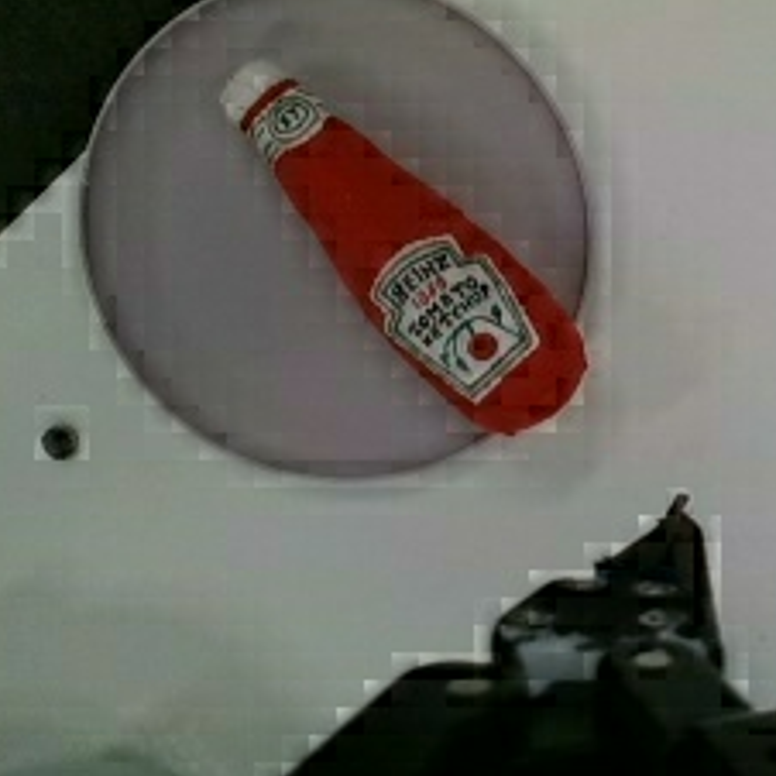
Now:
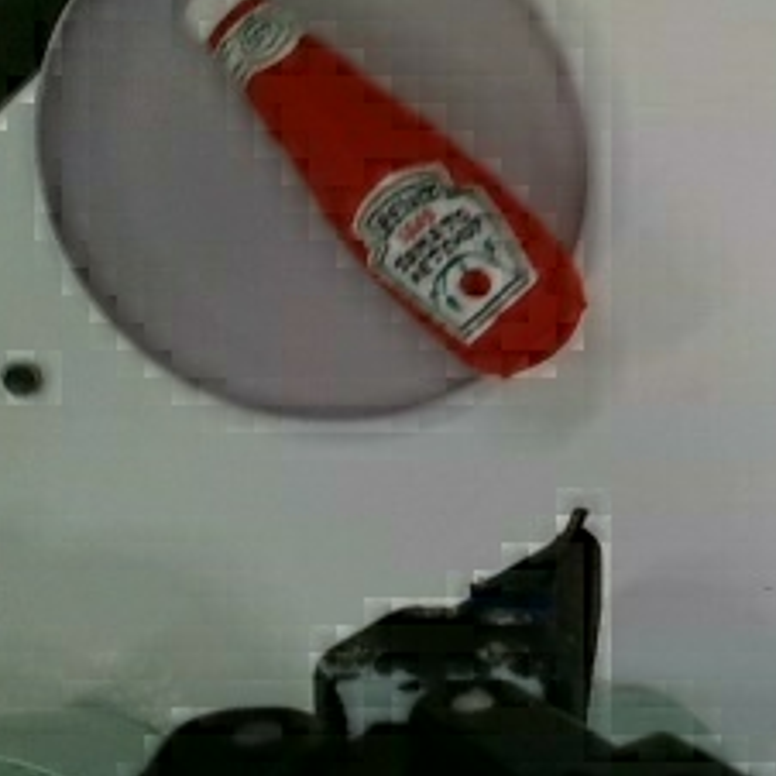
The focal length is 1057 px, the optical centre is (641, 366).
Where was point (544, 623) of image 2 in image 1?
on the gripper
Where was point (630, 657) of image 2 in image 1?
hidden
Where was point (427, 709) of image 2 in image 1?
on the gripper
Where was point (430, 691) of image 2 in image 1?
on the gripper
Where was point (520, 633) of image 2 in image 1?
on the gripper
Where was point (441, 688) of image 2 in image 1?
on the gripper
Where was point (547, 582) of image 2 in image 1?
on the gripper
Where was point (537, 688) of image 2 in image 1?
on the gripper
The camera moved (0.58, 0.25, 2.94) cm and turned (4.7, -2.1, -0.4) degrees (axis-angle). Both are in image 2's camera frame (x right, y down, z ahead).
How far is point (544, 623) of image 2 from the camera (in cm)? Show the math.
Same point in image 1: it moves with the camera, so can't triangulate
Depth by eye ~ 12.0 cm
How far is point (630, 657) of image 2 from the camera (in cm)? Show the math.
Same point in image 1: hidden, so can't triangulate
Depth by eye ~ 46.0 cm
